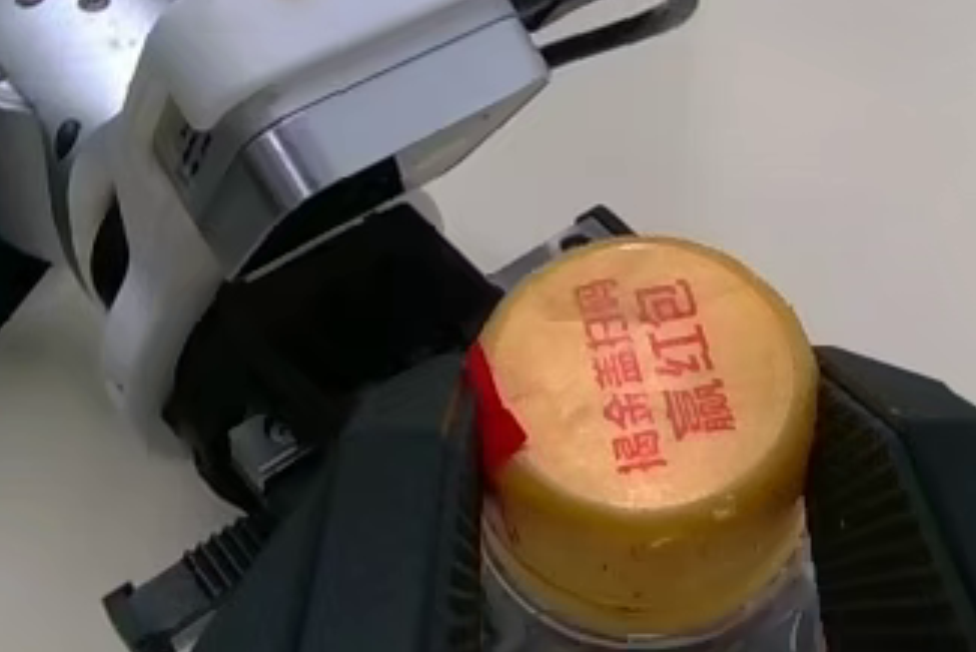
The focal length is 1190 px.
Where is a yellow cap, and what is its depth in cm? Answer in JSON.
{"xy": [656, 371], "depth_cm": 9.4}
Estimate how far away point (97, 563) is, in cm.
26.0
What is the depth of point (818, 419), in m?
0.092
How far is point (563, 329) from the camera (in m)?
0.098
